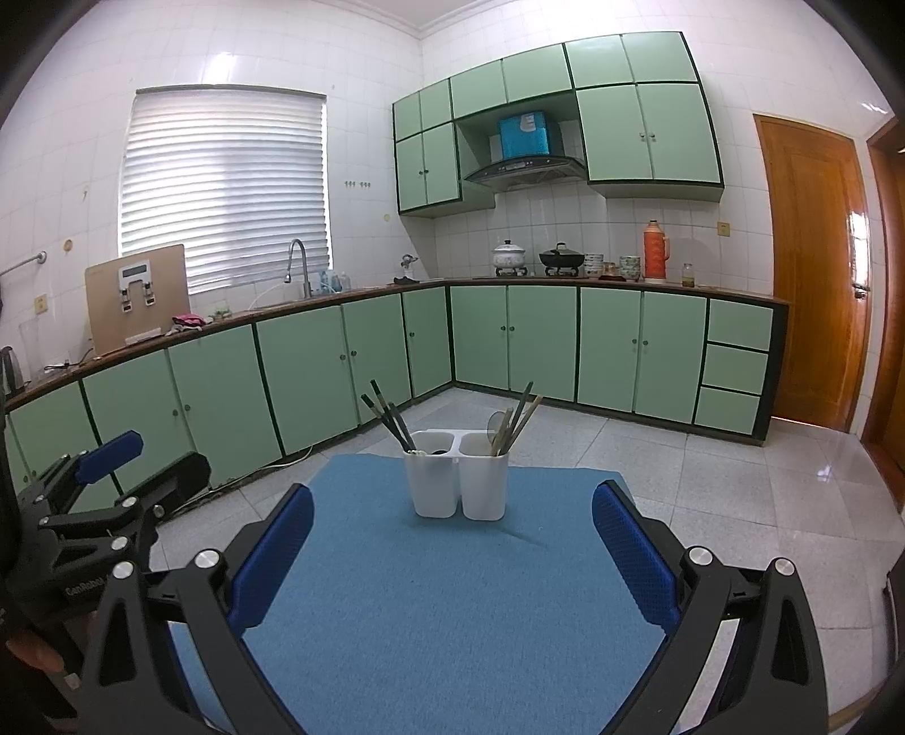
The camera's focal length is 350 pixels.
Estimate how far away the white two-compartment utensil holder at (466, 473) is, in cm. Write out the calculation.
True size ~ 14.6 cm
Edge pixels: (406, 471), (507, 477)
Size in pixels = sqrt((507 - 406)**2 + (477 - 471)**2) = 101 px
Distance from the camera = focal length * true size / size in pixels = 350 * 14.6 / 101 = 50.6 cm
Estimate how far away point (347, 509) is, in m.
0.54
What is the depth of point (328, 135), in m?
1.91
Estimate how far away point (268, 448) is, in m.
1.53
